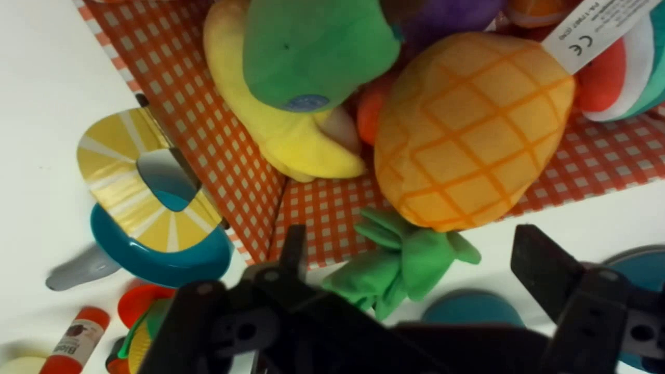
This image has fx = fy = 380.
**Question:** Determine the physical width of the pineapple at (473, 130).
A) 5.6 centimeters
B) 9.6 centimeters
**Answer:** B

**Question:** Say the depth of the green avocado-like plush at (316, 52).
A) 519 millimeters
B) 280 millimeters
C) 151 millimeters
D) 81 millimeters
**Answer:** C

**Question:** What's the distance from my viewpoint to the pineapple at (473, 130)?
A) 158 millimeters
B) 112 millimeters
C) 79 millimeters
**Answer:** A

